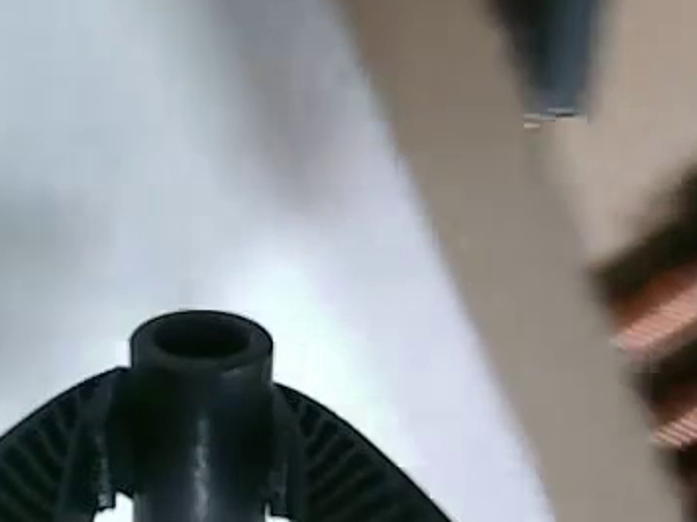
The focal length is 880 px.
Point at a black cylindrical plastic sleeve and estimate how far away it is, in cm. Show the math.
Pixel: (199, 417)
Opposite edges: (132, 460), (269, 460)
Size in the image = 269 - 132 = 137 px
Actual size ≈ 2.0 cm
Distance = focal length × actual size / size in the image = 880 × 2.0 / 137 = 12.8 cm
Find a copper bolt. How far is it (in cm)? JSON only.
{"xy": [684, 303], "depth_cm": 16.8}
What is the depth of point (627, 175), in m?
0.166
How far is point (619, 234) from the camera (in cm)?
16.9
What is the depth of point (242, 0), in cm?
14.9
